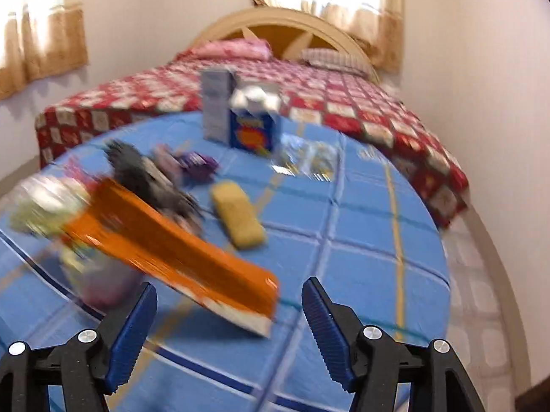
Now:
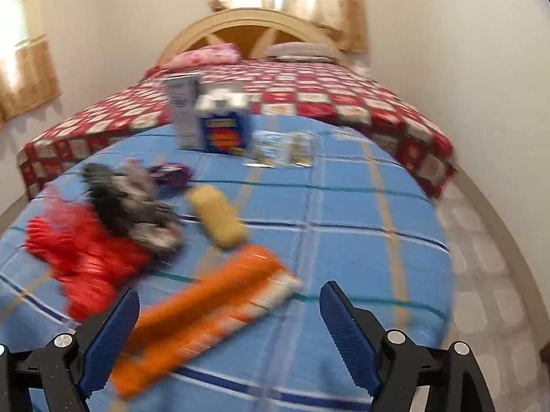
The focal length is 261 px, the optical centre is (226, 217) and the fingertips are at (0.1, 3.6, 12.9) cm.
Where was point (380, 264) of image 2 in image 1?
[384, 288]
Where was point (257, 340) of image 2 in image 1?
[264, 345]
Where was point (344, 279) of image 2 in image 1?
[348, 296]
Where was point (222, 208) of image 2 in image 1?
[244, 208]
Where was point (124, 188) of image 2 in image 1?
[152, 173]
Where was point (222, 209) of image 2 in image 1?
[244, 209]
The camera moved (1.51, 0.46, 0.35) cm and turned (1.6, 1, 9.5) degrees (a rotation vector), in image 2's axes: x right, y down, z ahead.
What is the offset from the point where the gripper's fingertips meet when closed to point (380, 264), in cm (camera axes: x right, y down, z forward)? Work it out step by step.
In image 1: (384, 288)
Lens distortion: too large to triangulate
Estimated depth ≈ 18.1 cm
Right of the camera ≈ 12.4 cm
Down from the camera ≈ 3.7 cm
From the fingertips = (right, down, depth) − fingertips = (12.4, 3.7, 18.1) − (0.1, 3.6, 12.9) = (12.3, 0.1, 5.2) cm
Between the fingers? no
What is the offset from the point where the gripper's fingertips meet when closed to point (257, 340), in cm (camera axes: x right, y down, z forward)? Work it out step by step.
In image 1: (264, 345)
Lens distortion: too large to triangulate
Estimated depth ≈ 14.9 cm
Right of the camera ≈ 1.9 cm
Down from the camera ≈ 7.7 cm
From the fingertips = (right, down, depth) − fingertips = (1.9, 7.7, 14.9) − (0.1, 3.6, 12.9) = (1.8, 4.1, 2.0) cm
Between the fingers? no
